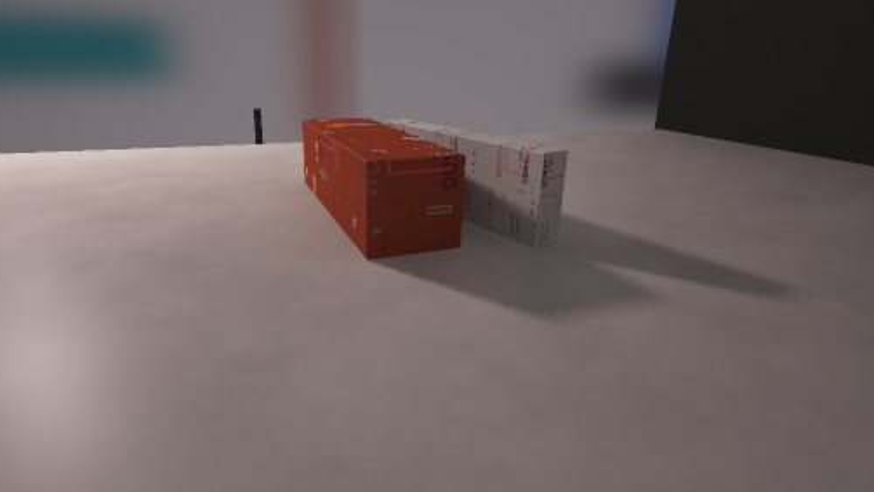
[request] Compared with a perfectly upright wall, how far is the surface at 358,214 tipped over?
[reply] 0 deg.
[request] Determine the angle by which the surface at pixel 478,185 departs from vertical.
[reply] 0 deg.
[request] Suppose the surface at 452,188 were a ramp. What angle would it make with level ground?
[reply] 90 deg.
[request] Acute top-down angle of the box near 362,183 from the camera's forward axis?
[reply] 26 deg.
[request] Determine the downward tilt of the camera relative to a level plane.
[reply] 22 deg.
